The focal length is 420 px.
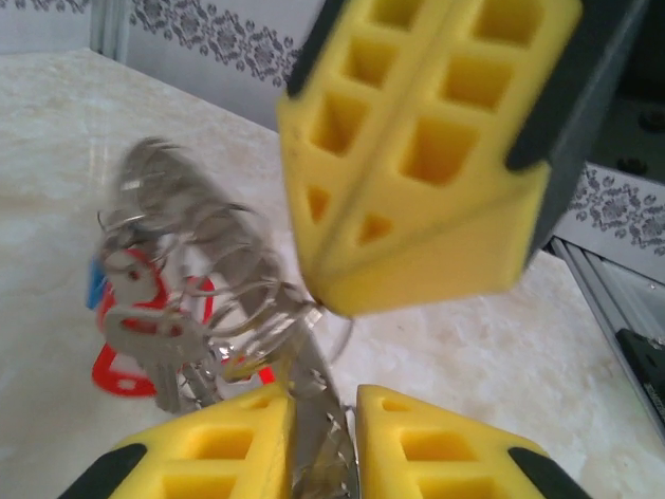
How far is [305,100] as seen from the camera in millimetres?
77

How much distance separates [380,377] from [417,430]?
0.193 m

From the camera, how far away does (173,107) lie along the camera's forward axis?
0.502 m

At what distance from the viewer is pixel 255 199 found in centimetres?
38.7

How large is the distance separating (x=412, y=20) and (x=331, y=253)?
4.5 cm

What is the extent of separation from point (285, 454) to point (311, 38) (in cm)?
7.7

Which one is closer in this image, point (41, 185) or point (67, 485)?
point (67, 485)

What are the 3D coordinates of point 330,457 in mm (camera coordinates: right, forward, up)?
(0, 84, -42)

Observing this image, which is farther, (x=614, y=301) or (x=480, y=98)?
(x=614, y=301)

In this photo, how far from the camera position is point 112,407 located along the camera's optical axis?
0.599 ft

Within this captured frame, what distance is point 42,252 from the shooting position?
24.1cm

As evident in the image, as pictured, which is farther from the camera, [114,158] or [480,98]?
[114,158]

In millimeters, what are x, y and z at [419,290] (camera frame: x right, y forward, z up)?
(15, 73, -7)

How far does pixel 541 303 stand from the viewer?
0.418 m

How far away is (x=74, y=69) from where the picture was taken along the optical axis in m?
0.489

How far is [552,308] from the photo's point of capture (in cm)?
41.9

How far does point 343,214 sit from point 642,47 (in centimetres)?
7.2
